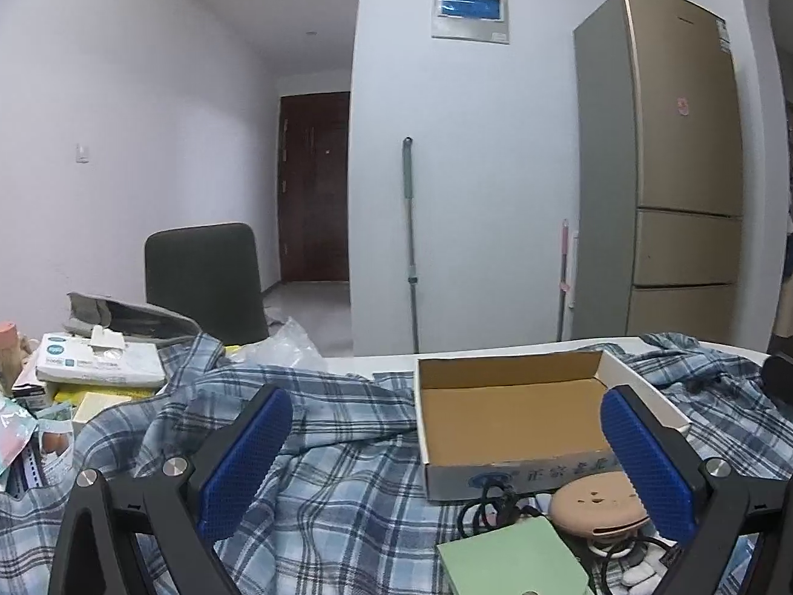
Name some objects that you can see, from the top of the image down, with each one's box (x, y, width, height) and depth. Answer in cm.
1. brown door: [278, 93, 72, 188]; 384.1 cm
2. dark gray chair: [144, 223, 124, 122]; 86.6 cm
3. clear plastic bag: [228, 317, 99, 54]; 40.5 cm
4. open cardboard box: [414, 351, 275, 150]; 35.3 cm
5. pink oval case: [549, 471, 100, 69]; 18.7 cm
6. black cable: [456, 478, 86, 60]; 21.2 cm

